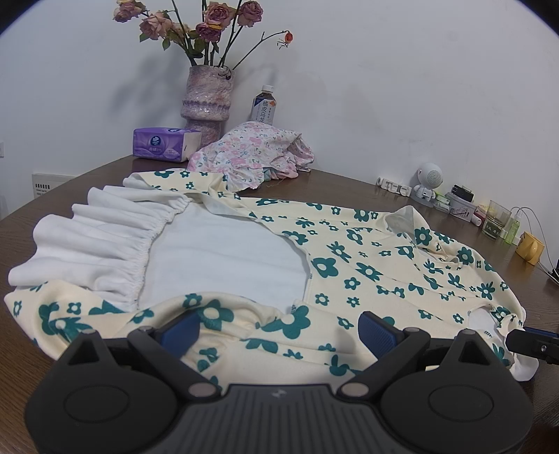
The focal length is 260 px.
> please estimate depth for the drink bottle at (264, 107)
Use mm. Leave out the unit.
599
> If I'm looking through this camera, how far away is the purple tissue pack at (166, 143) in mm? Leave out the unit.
482
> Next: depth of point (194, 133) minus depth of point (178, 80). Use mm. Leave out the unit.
-100
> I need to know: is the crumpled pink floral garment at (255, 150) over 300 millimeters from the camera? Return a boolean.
True
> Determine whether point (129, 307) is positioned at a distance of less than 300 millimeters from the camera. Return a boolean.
True
